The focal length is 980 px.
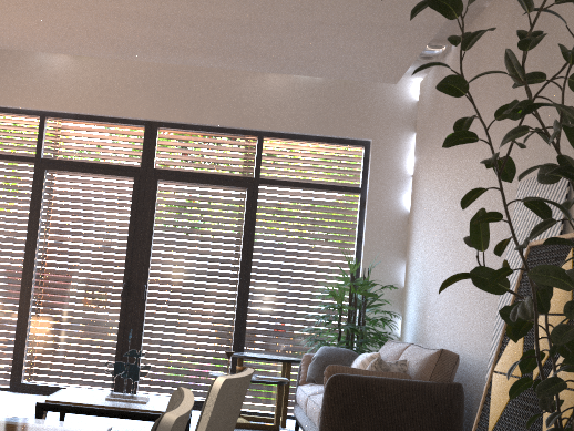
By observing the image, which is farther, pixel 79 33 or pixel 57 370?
pixel 57 370

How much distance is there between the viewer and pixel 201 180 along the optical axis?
10.1 metres

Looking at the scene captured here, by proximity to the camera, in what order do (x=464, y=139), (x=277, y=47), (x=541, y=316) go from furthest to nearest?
(x=277, y=47)
(x=541, y=316)
(x=464, y=139)

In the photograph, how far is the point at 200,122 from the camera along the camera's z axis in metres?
10.1

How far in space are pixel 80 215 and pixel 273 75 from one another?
8.10ft

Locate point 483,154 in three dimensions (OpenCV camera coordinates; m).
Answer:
(1.44, -0.45, 7.39)

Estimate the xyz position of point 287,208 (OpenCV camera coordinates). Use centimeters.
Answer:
(0, -7, 1022)

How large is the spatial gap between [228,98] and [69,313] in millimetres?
2762

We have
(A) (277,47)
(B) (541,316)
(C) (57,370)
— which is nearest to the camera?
(B) (541,316)

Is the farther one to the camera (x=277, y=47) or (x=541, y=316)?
(x=277, y=47)

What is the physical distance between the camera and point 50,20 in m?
8.53

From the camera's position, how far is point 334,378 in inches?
260

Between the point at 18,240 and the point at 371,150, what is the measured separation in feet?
12.4

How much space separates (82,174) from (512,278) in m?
5.37

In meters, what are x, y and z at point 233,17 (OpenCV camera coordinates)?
(-0.44, -1.63, 8.04)

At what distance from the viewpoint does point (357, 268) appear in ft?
30.3

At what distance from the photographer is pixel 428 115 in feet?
31.6

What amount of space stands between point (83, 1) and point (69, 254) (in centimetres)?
307

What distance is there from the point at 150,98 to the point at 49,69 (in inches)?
43.0

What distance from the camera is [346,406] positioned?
21.5 ft

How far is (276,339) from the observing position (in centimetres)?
1008

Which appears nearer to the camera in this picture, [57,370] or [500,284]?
[500,284]

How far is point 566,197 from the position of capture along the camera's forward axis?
5443mm
